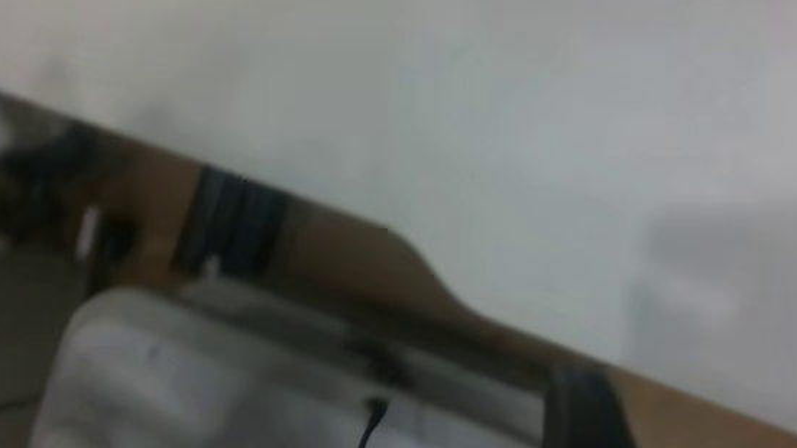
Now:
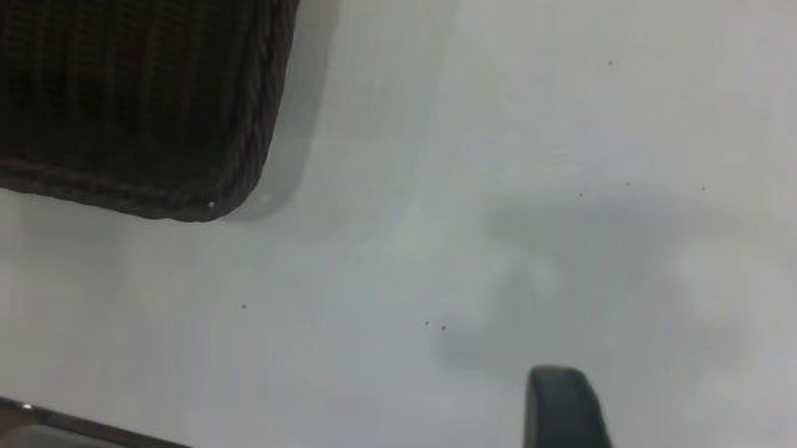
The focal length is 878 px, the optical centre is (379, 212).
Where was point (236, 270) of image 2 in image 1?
[451, 17]
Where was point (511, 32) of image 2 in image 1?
out of view
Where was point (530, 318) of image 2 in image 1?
out of view
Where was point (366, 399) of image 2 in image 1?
[603, 182]
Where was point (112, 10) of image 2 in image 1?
out of view
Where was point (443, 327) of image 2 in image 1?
[716, 94]
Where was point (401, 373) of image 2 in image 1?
[652, 152]
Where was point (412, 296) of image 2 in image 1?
[677, 54]
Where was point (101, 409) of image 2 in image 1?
[284, 175]
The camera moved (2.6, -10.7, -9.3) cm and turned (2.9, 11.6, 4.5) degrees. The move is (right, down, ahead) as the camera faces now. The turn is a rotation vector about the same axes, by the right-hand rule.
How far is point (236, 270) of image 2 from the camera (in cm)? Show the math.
Match in image 1: (451, 17)
Lens distortion: small
Corrected for the turn = (451, 17) rotated by (-2.9, -11.6, -4.5) degrees = (259, 64)
Parallax in y = 64 - 270 = -206 px
Pixels from centre = 64 - 212 = -148 px
Depth = (focal length · move down - pixels from centre · move ahead) / parallax = (878 · (-10.7) - (-148) · (-9.3)) / (-206) = (-9394.6 - 1376.4) / (-206) = -10771 / (-206) = 52.3 cm
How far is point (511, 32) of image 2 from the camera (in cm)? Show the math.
Match in image 1: out of view, so can't triangulate
Estimated depth ≈ 51.0 cm
